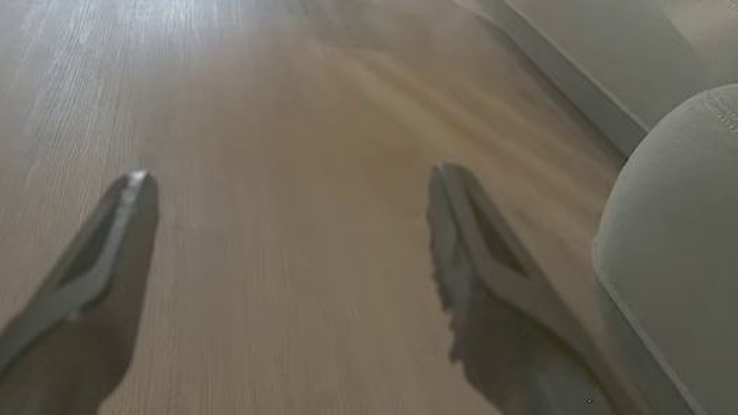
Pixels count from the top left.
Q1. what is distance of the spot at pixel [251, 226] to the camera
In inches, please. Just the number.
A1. 35.3

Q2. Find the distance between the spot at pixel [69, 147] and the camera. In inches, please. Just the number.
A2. 37.9

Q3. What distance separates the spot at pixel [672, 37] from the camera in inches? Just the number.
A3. 38.8

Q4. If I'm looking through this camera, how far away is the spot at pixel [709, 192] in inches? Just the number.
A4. 24.4

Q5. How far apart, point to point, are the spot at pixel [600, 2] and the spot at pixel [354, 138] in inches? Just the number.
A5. 18.5

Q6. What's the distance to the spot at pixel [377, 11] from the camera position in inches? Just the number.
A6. 61.5

